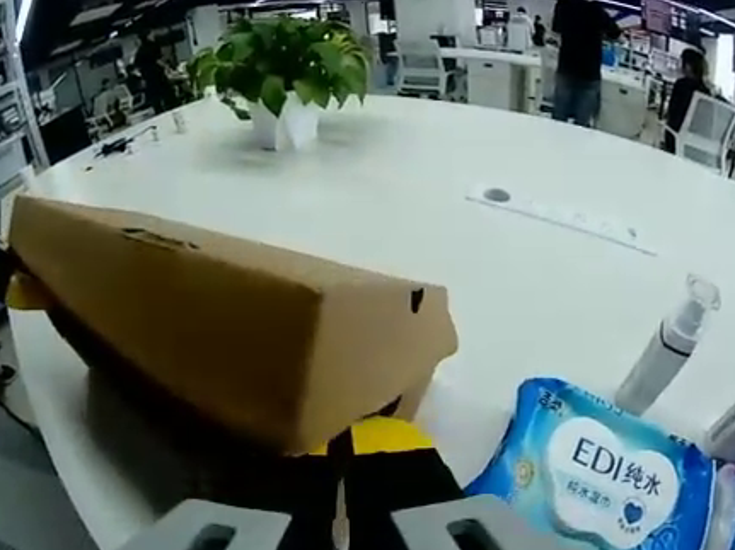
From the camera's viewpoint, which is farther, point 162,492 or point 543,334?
point 543,334

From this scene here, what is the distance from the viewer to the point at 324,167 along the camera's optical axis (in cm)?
62.0

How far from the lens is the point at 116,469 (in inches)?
7.79

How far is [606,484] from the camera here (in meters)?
0.149

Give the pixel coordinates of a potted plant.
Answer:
(285, 67)

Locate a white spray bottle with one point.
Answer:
[669,339]

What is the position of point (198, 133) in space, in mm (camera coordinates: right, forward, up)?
(-517, 960, 437)

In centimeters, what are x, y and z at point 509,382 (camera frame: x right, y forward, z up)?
(11.2, 25.9, -8.5)

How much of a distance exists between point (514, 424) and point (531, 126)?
2.692 ft

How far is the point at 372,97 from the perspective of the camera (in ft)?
3.622

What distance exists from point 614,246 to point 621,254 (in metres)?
0.019

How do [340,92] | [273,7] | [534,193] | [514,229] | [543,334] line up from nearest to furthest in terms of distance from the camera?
[543,334] < [514,229] < [534,193] < [340,92] < [273,7]

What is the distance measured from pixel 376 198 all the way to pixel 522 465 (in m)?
0.413

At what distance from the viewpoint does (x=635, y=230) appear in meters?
0.409

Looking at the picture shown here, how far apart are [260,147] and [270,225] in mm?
378

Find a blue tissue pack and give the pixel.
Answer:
[611, 492]

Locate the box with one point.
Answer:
(217, 314)

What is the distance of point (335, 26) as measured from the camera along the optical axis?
1.927 ft

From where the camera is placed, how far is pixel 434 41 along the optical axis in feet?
9.054

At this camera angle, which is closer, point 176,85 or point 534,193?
point 534,193

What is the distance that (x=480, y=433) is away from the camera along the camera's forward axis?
22.8cm
